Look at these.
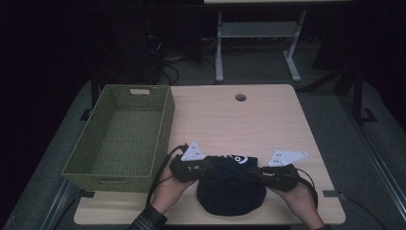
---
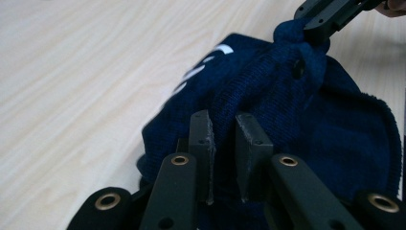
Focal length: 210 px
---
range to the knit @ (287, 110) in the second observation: 11.6 centimeters
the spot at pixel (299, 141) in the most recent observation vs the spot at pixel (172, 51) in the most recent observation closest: the spot at pixel (299, 141) in the most recent observation
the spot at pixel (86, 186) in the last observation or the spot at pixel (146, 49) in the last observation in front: the spot at pixel (86, 186) in the last observation
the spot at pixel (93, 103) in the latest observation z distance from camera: 21.8 centimeters
